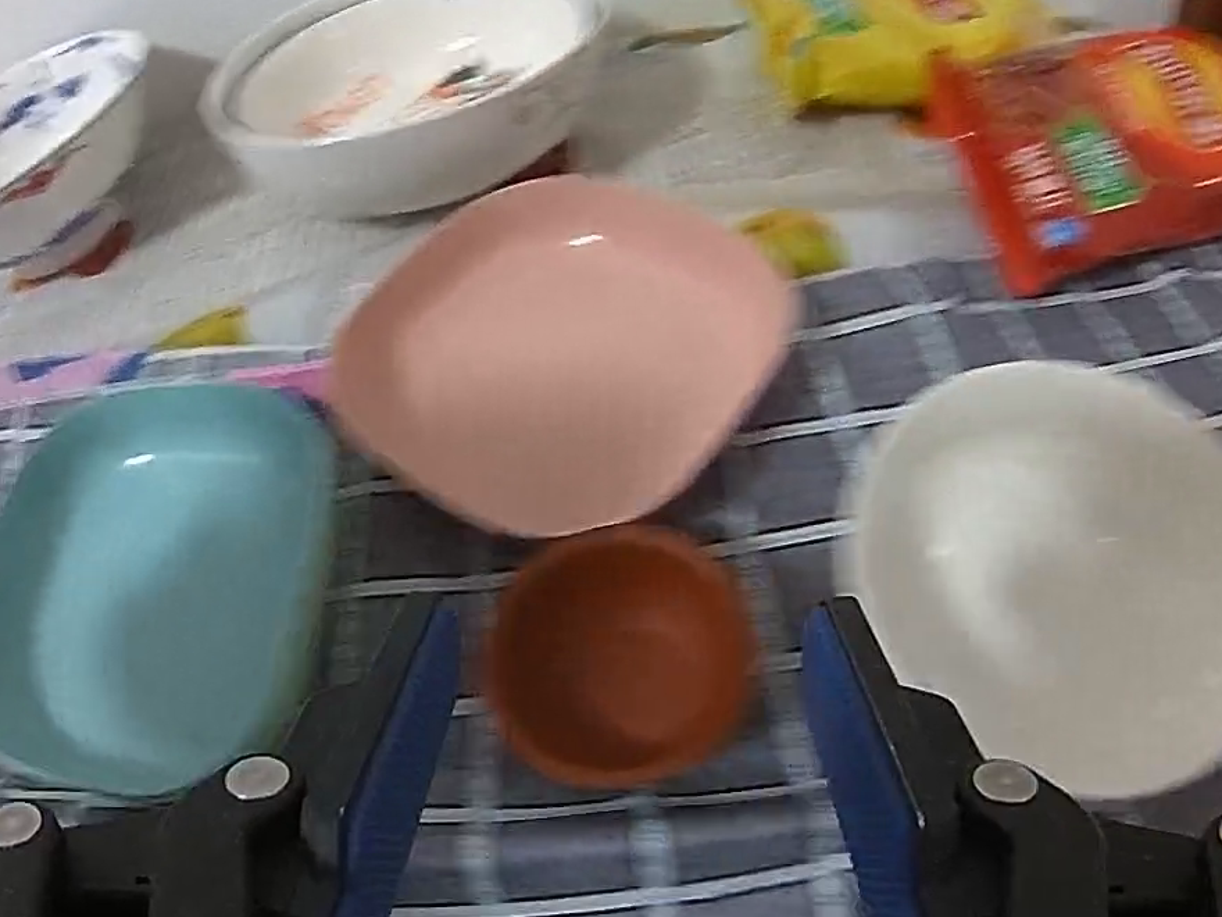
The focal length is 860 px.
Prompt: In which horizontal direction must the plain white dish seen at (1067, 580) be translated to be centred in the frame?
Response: left

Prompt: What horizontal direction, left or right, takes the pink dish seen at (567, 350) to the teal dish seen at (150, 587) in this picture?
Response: left

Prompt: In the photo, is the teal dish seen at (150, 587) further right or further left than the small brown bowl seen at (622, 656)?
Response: left

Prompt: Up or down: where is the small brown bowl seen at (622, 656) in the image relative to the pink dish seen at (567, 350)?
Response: down

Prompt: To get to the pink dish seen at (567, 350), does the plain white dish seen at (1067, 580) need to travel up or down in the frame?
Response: up

